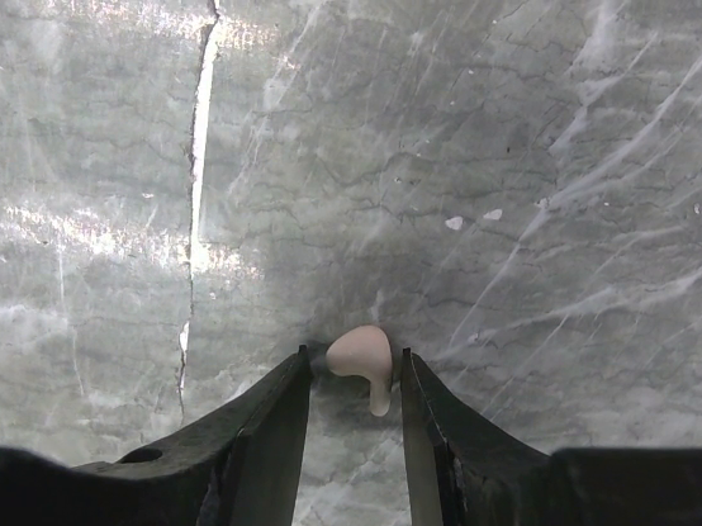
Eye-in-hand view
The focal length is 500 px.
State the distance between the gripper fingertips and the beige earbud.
The beige earbud lies roughly 0.3 inches from the fingertips.
